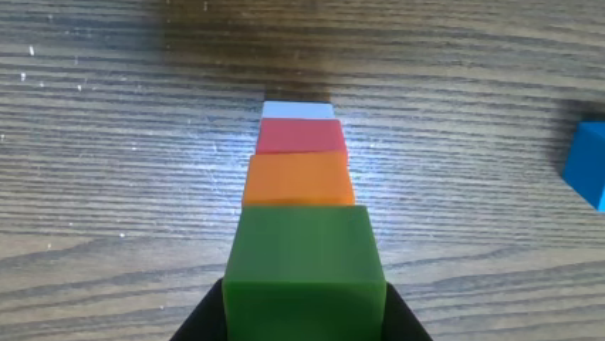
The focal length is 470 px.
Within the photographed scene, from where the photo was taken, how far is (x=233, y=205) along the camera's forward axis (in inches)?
7.68

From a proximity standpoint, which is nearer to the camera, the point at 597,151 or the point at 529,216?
the point at 597,151

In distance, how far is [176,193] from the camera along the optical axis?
0.630 feet

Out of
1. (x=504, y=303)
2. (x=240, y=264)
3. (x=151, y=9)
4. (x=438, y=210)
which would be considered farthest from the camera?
(x=504, y=303)

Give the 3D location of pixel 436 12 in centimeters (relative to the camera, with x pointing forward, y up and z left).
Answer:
(16.4, 5.6, -4.7)

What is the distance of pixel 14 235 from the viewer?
0.650 ft

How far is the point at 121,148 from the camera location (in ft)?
0.602

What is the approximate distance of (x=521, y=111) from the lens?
0.589 feet

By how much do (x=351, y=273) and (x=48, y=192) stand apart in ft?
0.515

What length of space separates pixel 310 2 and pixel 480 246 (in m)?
0.127

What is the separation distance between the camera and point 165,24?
164mm

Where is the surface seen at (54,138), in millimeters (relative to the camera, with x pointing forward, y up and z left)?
(181, 13, 97)

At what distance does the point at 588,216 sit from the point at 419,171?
79mm

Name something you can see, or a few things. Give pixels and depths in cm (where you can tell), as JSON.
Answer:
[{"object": "green cube", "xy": [304, 277], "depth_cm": 8.0}, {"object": "orange cube", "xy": [298, 178]}]

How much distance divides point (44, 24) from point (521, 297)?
231mm

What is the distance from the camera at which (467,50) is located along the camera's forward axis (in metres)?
0.170

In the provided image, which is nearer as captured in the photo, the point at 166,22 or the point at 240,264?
the point at 240,264

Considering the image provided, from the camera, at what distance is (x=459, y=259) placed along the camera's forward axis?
20.8 cm
